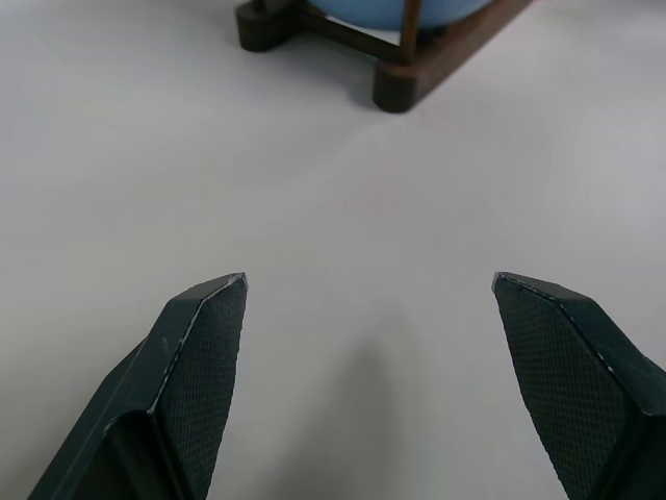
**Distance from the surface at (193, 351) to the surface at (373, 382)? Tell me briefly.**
That's roughly 0.070 m.

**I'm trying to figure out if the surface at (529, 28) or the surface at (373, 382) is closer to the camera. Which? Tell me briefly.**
The nearer one is the surface at (373, 382).

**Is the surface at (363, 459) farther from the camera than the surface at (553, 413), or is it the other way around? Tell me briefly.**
The surface at (363, 459), I'd say.

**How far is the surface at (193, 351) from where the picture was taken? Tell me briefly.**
Approximately 0.068 m.

